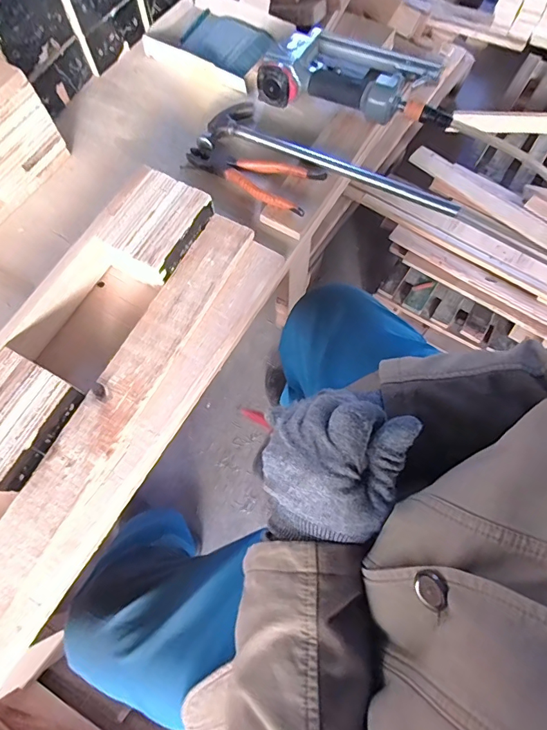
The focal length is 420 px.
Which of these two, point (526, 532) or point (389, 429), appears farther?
point (389, 429)

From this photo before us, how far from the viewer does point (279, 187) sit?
567 mm

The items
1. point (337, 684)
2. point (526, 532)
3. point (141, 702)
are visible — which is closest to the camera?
point (526, 532)

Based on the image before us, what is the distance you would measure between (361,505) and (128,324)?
1.186 feet

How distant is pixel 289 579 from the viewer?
0.28m

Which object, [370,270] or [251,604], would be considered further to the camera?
[370,270]

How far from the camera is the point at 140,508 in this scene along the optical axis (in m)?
0.98

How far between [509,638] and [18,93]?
2.272ft

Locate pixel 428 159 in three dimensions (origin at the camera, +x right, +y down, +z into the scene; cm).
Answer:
(41.7, -55.2, 113.4)

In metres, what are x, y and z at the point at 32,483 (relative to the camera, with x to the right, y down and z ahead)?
(-0.242, 0.119, 0.423)

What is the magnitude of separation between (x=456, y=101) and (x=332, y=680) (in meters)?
1.70

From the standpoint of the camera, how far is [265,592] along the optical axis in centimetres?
29.0

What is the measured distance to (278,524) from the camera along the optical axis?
0.32 metres

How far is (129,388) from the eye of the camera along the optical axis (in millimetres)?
455

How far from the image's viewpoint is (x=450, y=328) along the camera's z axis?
3.419 feet

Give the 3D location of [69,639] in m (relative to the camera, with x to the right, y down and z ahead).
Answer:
(-0.248, 0.333, 0.510)

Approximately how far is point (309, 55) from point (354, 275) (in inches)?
26.72

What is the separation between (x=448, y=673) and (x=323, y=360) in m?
0.43

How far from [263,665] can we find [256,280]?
386 mm

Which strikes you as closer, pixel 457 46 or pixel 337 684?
pixel 337 684

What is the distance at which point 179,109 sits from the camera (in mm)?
634

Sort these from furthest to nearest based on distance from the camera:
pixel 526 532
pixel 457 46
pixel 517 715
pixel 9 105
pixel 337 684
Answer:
pixel 457 46 → pixel 9 105 → pixel 337 684 → pixel 526 532 → pixel 517 715

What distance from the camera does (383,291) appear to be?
3.503 feet
